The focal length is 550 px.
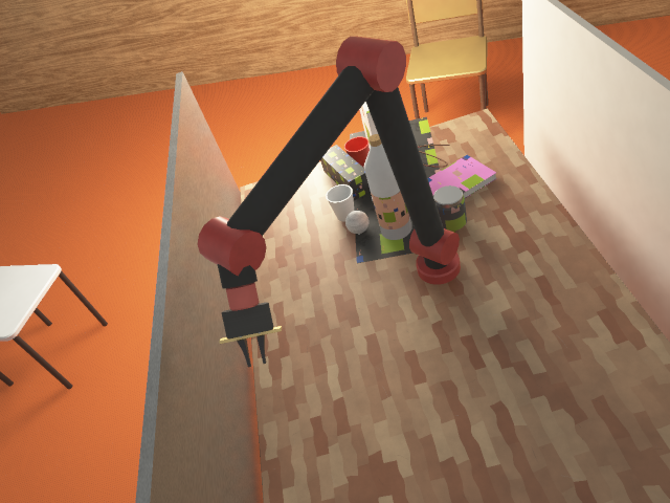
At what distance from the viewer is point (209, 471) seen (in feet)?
2.98

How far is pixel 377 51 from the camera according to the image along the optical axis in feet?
2.96

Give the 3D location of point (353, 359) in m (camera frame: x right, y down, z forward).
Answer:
(0.043, 0.253, 1.287)

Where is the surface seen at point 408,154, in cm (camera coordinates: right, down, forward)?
(14.5, -19.1, 108.6)

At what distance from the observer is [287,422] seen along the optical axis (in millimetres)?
1216

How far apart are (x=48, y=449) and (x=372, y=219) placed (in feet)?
6.36

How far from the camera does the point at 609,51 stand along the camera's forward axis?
125.9 cm

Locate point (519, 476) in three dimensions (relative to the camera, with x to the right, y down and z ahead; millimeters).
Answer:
(341, 414, 1017)

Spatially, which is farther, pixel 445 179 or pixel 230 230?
pixel 445 179

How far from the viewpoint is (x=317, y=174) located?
183.5cm

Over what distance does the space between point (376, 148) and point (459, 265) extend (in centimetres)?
35.6

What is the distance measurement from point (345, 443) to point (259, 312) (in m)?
0.37

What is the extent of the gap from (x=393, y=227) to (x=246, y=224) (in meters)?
0.63

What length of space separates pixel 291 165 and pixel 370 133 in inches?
31.80

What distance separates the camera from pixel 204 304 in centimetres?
114.9

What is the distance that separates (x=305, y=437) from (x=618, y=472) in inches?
23.69

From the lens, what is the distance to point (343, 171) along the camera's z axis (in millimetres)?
1686

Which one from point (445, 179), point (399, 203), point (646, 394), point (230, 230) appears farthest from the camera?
point (445, 179)

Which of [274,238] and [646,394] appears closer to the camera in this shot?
[646,394]

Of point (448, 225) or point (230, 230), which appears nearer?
point (230, 230)

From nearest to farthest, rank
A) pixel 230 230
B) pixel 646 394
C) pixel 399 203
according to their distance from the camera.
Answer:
pixel 230 230 → pixel 646 394 → pixel 399 203

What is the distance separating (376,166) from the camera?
1365 mm

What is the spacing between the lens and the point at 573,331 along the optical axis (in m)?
1.20
